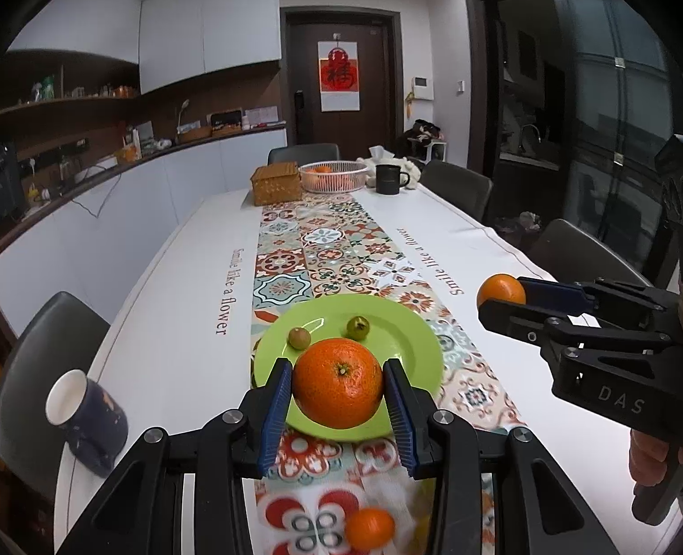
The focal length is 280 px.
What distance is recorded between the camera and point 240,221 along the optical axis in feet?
2.408

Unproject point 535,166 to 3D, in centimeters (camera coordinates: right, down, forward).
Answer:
(165.4, -98.4, 177.5)

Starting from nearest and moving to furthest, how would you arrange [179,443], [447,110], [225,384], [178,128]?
[179,443], [225,384], [178,128], [447,110]

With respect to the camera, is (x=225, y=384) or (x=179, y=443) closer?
(x=179, y=443)

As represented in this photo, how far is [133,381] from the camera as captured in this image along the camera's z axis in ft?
0.915

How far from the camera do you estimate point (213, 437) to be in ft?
0.195

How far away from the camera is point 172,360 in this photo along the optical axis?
31.6cm

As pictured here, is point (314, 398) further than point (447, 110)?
No

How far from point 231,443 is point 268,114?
218.2 cm

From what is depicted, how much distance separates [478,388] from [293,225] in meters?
0.563

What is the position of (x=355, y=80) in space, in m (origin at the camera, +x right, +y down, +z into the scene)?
(0.128, -1.693, 1.908)

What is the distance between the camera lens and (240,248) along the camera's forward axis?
58.9cm

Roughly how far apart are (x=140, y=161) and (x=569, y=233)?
1.906 m

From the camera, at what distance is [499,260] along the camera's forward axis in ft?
1.696

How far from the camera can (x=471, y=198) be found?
760 mm

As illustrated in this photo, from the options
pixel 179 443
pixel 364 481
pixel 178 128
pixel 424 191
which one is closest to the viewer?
pixel 179 443

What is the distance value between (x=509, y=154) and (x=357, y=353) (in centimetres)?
247.0

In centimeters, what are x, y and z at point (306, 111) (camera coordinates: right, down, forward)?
(-28.3, -139.0, 198.8)

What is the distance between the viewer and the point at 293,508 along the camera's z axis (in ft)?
0.565

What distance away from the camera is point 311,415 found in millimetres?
101

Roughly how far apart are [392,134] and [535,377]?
7.619ft

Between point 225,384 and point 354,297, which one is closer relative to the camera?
point 225,384

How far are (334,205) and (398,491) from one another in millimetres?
735
